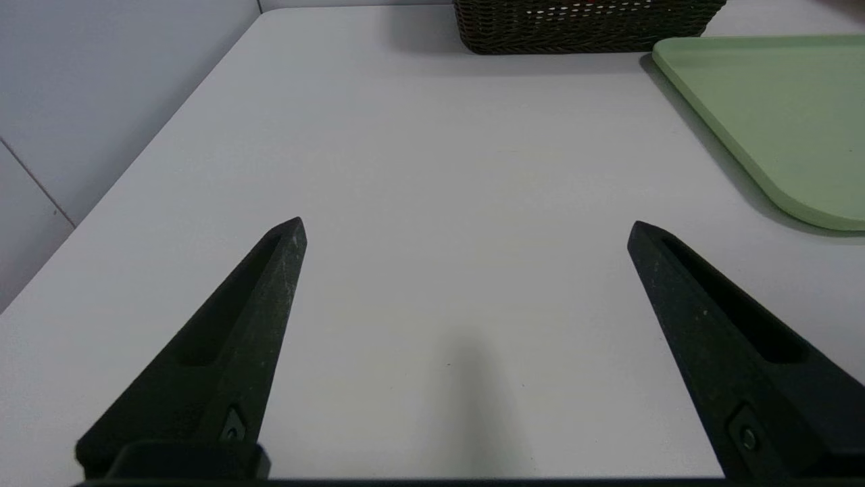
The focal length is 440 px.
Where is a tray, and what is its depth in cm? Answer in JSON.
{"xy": [777, 115], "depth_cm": 33.5}
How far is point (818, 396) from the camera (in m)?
0.068
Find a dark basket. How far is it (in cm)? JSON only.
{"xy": [582, 31], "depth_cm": 41.4}
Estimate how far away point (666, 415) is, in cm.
17.4
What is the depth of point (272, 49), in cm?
46.3
